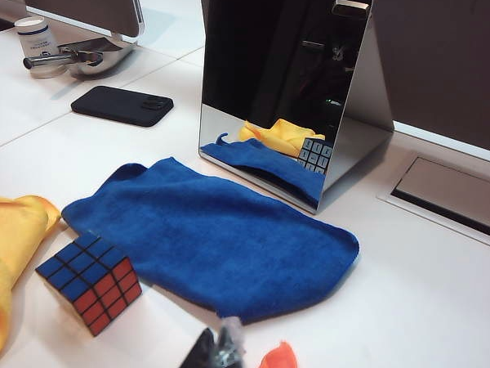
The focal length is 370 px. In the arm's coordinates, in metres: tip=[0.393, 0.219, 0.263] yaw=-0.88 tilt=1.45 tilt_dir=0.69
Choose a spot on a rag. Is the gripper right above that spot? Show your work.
Rag: at (211, 235)
Spot straight below the gripper: below the picture
Gap right in the picture: about -0.046 m
Gap up in the picture: about 0.236 m
Picture right, in the arm's axes = (cos(yaw), sin(yaw)) = (cos(-0.88), sin(-0.88)) = (0.637, -0.771)
Picture up, in the arm's axes = (-sin(yaw), cos(yaw)) = (0.771, 0.637)
Move = gap right * picture right + gap up * picture up = -0.046 * (0.637, -0.771) + 0.236 * (0.771, 0.637) = (0.153, 0.186) m
Target = tip + move = (0.393, 0.219) + (0.153, 0.186) = (0.546, 0.405) m
Length of the move = sqrt(0.153^2 + 0.186^2) = 0.241 m
Lined up (within 0.02 m)? 0.241 >= 0.02, so no
